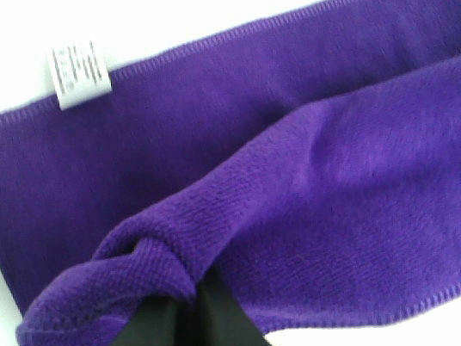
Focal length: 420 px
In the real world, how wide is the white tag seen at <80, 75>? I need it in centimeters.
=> 2.5 cm
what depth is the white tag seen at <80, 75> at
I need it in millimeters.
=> 200 mm
